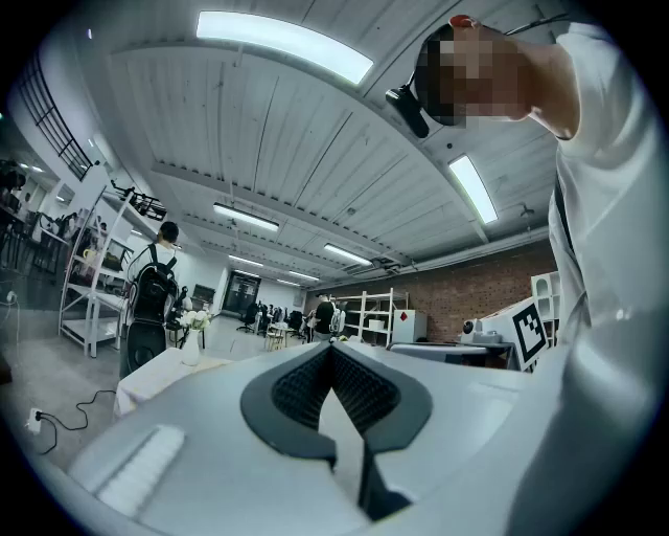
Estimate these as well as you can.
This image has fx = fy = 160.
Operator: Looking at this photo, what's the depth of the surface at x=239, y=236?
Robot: The estimated depth of the surface at x=239, y=236 from the camera is 12.8ft.
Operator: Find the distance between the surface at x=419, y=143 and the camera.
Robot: The camera is separated from the surface at x=419, y=143 by 4.1ft.
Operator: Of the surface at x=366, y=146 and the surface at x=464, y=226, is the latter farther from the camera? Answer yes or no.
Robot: yes
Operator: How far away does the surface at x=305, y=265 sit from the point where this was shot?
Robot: The range from the camera to the surface at x=305, y=265 is 17.1ft.
